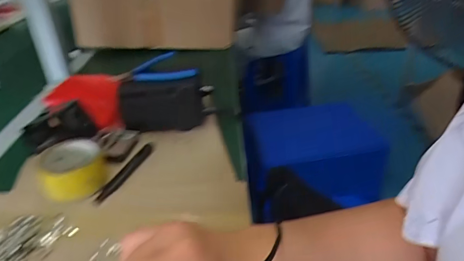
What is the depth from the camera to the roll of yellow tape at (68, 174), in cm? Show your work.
Opposite edges: (37, 170), (107, 170)
Actual size parallel to the image plane ≈ 10.0 cm
Size in the image = 107 - 37 = 70 px
Focal length ≈ 340 px
Depth = focal length * actual size / size in the image = 340 * 10.0 / 70 = 48.6 cm
